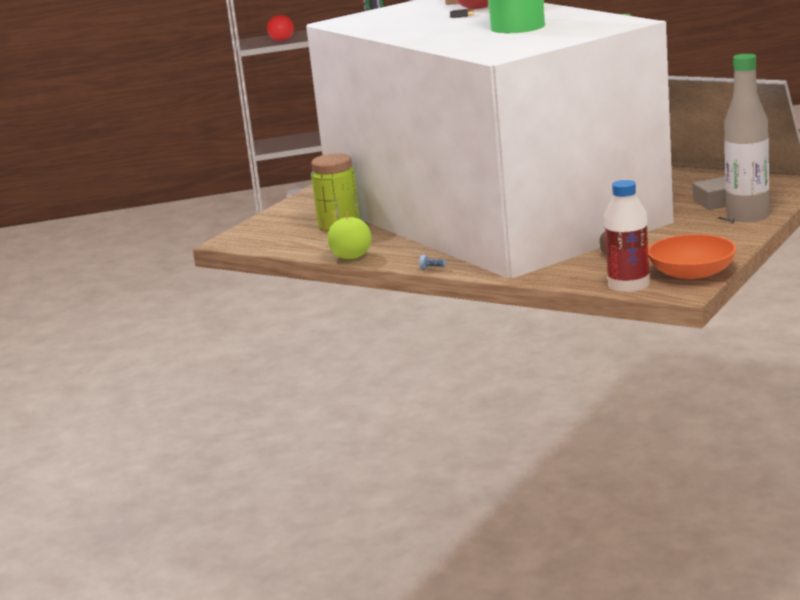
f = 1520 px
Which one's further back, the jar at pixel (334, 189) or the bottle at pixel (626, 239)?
The jar.

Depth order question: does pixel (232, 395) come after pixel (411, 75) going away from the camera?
Yes.

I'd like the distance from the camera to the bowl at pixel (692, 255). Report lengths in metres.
2.02 meters.

